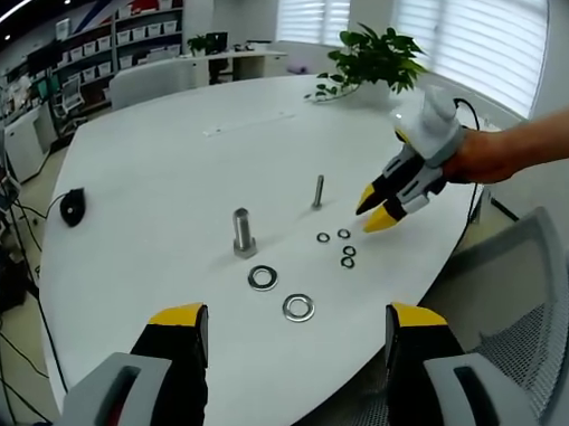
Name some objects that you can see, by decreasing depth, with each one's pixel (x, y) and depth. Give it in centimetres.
white storage box: [169, 27], 297.1 cm
white storage box: [153, 29], 282.1 cm
black computer monitor: [216, 41], 262.0 cm
green potted plant: [197, 45], 236.2 cm
green potted plant: [387, 59], 74.5 cm
large metal bolt: [245, 247], 29.5 cm

